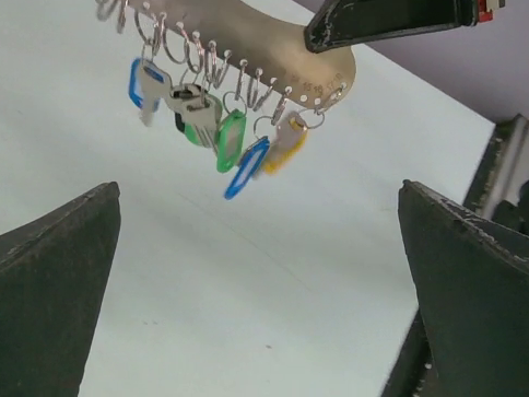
To drop the silver key at 153,77 out of the shot soonest, which way should the camera pan, left or right?
Answer: right
If a horizontal line sweeps down the photo from its top edge, which would it touch first, the silver key at 153,77 or the green tag at 231,137?
Answer: the silver key
If the box drawn around the yellow key tag at 291,128 is expanded until it covers the silver key at 153,77 too, which vertical edge of the box stays where it was, the right or left one?
Answer: right
